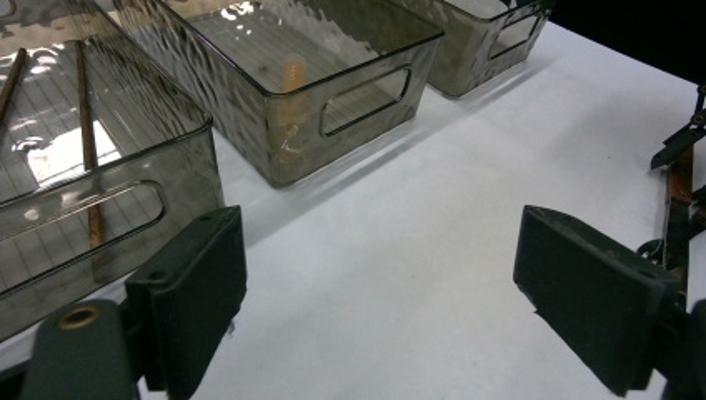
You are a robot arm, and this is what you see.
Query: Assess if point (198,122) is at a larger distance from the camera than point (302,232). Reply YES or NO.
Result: NO
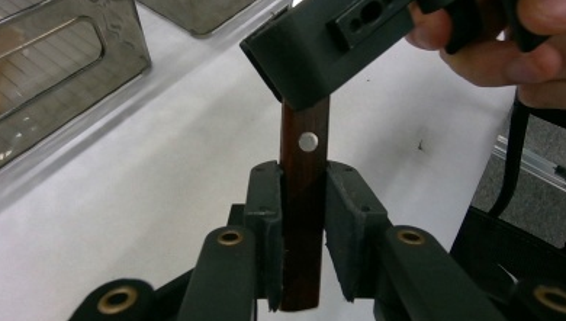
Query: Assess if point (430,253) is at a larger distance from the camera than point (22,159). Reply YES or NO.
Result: NO
